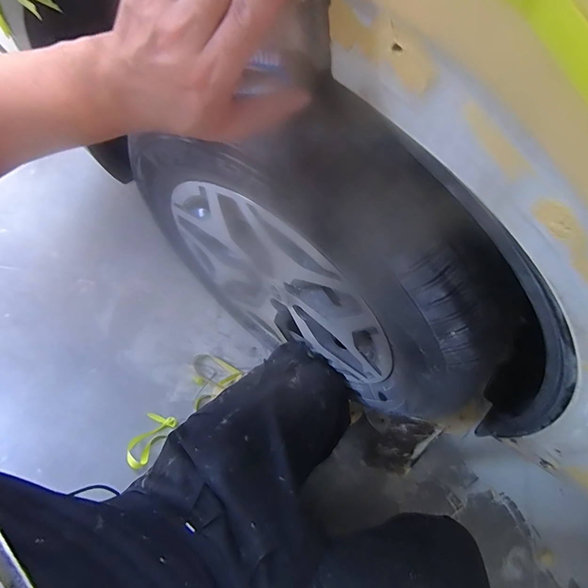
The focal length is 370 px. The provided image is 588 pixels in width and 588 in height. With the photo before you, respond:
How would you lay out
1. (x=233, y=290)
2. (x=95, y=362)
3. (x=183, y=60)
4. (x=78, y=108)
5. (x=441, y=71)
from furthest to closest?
(x=95, y=362), (x=233, y=290), (x=78, y=108), (x=183, y=60), (x=441, y=71)

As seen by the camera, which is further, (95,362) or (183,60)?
(95,362)

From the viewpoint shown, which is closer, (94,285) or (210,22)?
(210,22)

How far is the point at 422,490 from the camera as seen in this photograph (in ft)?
2.766

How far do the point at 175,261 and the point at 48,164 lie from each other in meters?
0.695

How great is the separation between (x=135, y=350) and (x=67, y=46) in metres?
0.843

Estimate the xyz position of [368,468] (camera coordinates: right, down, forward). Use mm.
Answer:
(163, 383, 807)

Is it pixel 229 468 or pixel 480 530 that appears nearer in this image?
pixel 229 468

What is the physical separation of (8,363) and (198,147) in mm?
937

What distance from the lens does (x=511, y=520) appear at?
2.557 ft

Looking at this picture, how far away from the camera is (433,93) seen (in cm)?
18.8

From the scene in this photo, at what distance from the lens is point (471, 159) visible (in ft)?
0.672

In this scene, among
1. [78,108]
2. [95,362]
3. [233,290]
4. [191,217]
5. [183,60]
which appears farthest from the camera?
[95,362]

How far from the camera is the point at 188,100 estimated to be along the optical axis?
21.9 centimetres

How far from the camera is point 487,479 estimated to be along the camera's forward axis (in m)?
0.817

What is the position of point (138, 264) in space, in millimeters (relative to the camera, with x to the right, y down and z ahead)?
(-452, -85, 1066)

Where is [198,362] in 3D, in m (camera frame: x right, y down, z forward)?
(-0.245, 0.177, 0.947)

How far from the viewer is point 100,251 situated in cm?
111.6

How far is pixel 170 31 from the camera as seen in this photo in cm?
19.5

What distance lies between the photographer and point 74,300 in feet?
3.426

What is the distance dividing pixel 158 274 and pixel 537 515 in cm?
108.3

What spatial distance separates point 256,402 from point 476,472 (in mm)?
567

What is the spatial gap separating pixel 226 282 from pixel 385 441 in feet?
1.500
